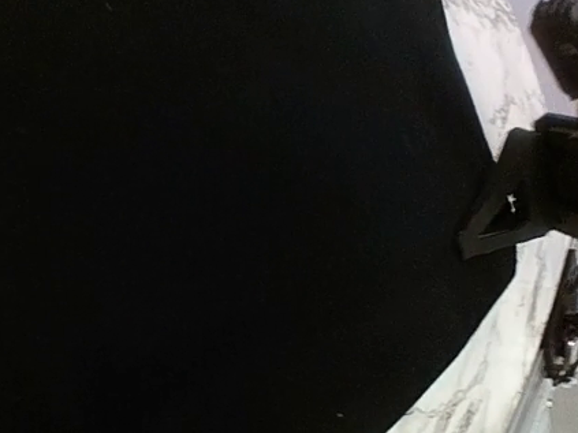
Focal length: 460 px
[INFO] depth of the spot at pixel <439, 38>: 27.4 cm
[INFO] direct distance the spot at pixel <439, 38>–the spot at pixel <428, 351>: 19.3 cm
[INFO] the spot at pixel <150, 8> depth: 13.4 cm
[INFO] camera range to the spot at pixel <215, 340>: 13.6 cm
